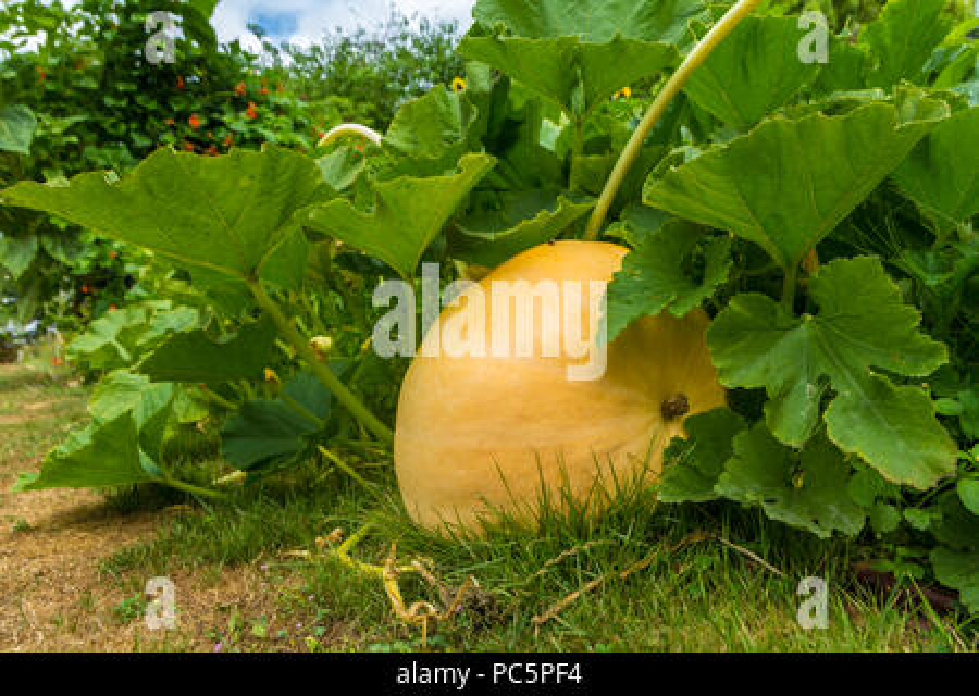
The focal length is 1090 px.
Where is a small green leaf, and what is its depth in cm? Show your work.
Position in the image: (401, 214)
Opposite edges: (323, 233), (492, 164)
Apparent size = √((492 − 323)² + (233 − 164)²) = 183 px
Physical size ≈ 24.5 cm
Distance = focal length × physical size ÷ apparent size = 1090 × 24.5 ÷ 183 = 145.9 cm
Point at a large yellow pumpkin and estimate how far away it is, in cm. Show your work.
Position in the image: (538, 403)
Opposite edges: (399, 468), (703, 320)
Apparent size = √((703 − 399)² + (468 − 320)²) = 338 px
Physical size ≈ 45.9 cm
Distance = focal length × physical size ÷ apparent size = 1090 × 45.9 ÷ 338 = 148.0 cm
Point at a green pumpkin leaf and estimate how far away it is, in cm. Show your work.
Position in the image: (795, 175)
Opposite edges: (651, 205), (947, 114)
Apparent size = √((947 − 651)² + (205 − 114)²) = 310 px
Physical size ≈ 36.5 cm
Distance = focal length × physical size ÷ apparent size = 1090 × 36.5 ÷ 310 = 128.3 cm
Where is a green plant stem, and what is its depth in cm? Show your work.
Position in the image: (318, 364)
Opposite edges: (249, 281), (388, 442)
Apparent size = √((388 − 249)² + (442 − 281)²) = 213 px
Physical size ≈ 32.1 cm
Distance = focal length × physical size ÷ apparent size = 1090 × 32.1 ÷ 213 = 164.3 cm
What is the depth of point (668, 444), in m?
1.474
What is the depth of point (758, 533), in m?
1.401
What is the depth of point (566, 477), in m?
1.436
